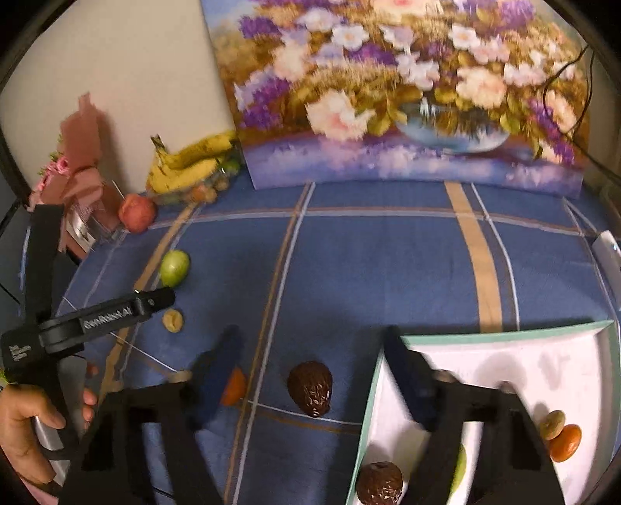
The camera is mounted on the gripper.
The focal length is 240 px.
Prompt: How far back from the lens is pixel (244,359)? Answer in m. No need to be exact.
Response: 0.20 metres

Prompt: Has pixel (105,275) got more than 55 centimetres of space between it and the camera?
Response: nope

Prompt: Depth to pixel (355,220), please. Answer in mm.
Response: 266 millimetres

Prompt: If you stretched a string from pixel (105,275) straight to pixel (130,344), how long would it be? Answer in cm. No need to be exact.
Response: 22 centimetres

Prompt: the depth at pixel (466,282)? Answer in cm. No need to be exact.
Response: 19 centimetres

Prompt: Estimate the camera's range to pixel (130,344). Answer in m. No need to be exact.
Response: 0.24 metres

